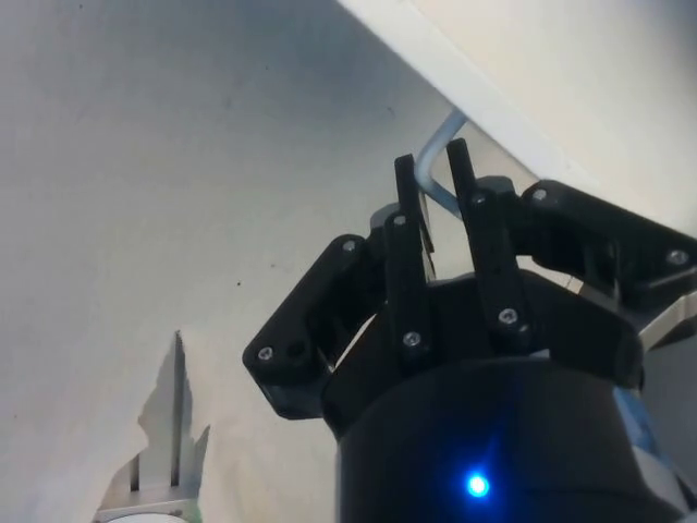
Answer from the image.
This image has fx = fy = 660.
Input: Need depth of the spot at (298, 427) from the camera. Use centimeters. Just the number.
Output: 71.0
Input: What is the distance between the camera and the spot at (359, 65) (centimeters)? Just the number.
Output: 51.6
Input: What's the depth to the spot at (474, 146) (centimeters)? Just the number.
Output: 58.3
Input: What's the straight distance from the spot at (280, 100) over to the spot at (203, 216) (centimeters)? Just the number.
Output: 11.4
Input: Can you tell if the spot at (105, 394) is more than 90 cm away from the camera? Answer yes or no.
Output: no
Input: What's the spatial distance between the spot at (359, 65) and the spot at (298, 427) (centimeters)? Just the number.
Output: 38.5
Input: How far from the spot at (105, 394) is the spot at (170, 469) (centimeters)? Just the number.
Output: 12.4
